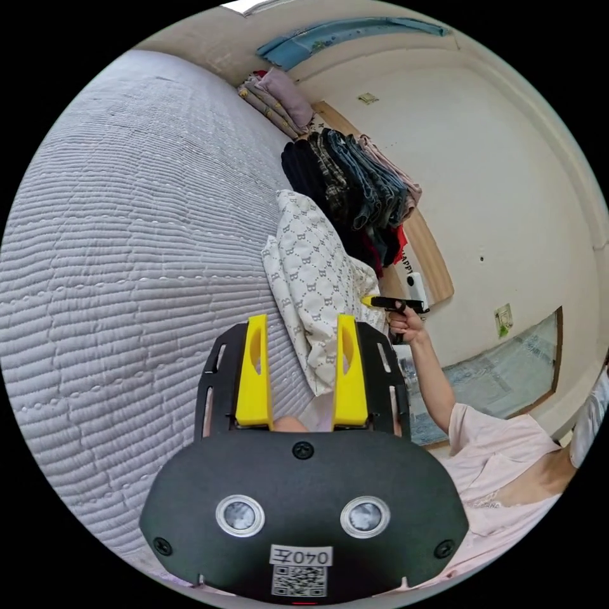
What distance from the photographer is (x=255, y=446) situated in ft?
0.15

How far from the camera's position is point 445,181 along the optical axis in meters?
0.83

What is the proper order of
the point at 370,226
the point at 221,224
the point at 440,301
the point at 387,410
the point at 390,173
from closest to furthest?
the point at 387,410 → the point at 221,224 → the point at 390,173 → the point at 370,226 → the point at 440,301

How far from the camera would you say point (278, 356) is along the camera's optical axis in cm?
22.9

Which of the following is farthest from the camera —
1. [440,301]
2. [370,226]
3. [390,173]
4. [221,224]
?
[440,301]

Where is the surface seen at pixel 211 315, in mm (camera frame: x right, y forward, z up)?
(-96, 162, -6)

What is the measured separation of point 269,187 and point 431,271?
1074mm

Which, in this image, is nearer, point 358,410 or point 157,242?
point 358,410

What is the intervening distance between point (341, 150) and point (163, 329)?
0.81 m

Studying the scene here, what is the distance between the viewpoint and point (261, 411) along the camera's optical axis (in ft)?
0.21

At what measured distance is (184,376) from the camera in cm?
11.9

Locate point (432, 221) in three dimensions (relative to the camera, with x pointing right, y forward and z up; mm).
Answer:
(838, 947, 596)

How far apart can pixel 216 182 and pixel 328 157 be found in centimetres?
55.2

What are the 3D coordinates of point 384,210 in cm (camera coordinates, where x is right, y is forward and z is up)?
(30.1, 61.4, 39.3)

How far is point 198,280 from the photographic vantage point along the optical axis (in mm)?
159

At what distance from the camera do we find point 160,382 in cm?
10.0

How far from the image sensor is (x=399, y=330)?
38.7 centimetres

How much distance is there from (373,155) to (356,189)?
204 millimetres

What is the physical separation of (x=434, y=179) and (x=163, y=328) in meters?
1.55

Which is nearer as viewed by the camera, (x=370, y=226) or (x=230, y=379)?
(x=230, y=379)

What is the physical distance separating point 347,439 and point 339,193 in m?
0.72

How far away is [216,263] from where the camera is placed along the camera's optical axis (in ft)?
0.61

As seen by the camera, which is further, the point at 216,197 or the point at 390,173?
the point at 390,173
